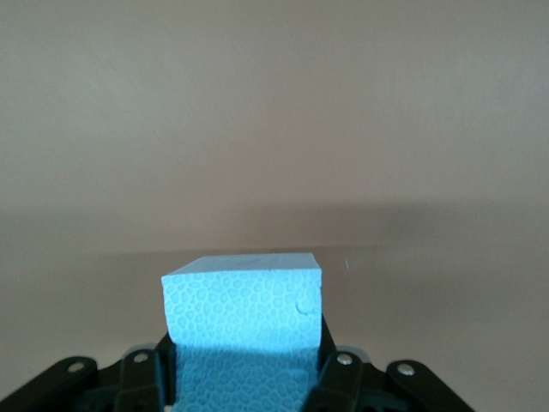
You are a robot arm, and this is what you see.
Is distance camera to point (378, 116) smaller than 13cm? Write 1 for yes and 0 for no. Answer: 0
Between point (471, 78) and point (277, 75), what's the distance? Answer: Approximately 13.3cm
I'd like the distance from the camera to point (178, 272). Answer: Approximately 13.0cm
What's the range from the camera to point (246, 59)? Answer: Approximately 21.9cm
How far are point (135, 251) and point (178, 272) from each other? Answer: Approximately 12.2cm
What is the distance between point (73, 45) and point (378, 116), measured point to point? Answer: Approximately 20.8cm
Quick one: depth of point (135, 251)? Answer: Approximately 23.6cm
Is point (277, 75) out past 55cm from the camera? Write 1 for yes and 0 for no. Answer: 0
